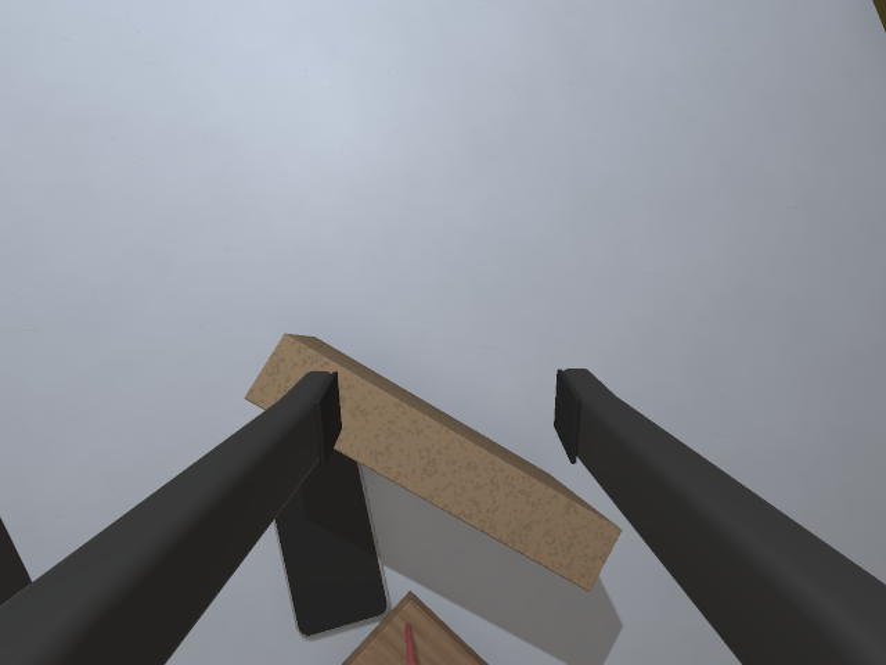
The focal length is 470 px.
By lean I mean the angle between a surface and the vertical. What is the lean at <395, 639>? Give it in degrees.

Approx. 90°

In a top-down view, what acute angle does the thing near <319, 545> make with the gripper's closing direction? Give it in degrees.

Approx. 79°

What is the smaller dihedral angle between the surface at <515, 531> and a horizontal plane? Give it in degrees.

Approx. 0°

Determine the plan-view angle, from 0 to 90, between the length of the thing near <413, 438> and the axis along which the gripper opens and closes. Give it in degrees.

Approx. 32°

